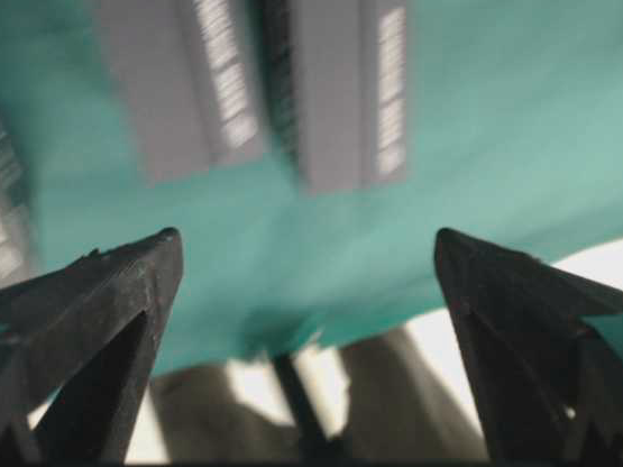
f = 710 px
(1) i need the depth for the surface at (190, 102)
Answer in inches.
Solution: About 11 in
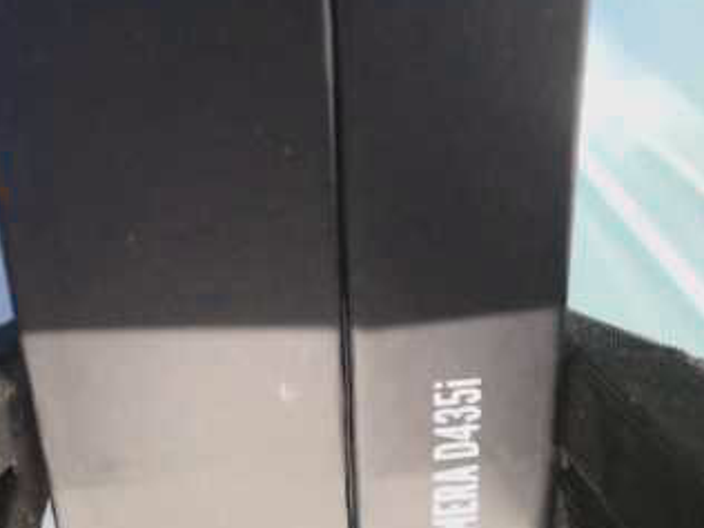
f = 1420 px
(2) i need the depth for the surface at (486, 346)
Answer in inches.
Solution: About 6 in
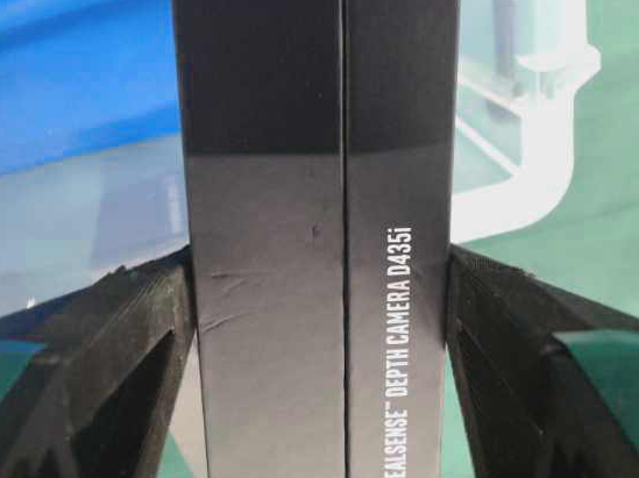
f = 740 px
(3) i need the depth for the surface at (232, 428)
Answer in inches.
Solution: About 7 in
